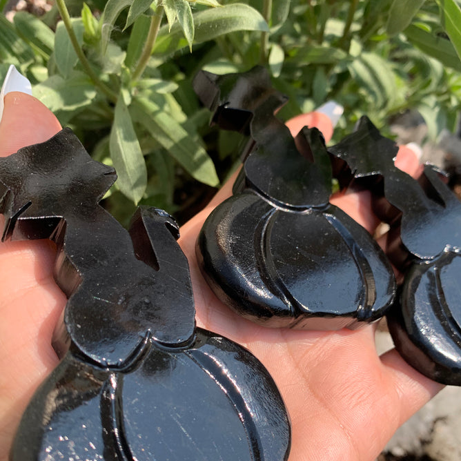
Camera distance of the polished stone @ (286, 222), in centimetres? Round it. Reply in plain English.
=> The polished stone @ (286, 222) appears at a camera distance of 28 cm.
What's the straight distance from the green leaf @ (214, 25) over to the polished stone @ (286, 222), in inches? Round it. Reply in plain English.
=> The 3D distance between the green leaf @ (214, 25) and the polished stone @ (286, 222) comes to 3 in.
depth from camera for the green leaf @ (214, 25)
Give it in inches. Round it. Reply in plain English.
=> Measured from the camera, the green leaf @ (214, 25) is 11 in away.
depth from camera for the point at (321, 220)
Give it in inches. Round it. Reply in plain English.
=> The z-distance from the camera to the point at (321, 220) is 11 in.
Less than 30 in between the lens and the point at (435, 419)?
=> Yes
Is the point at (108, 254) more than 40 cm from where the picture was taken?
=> No
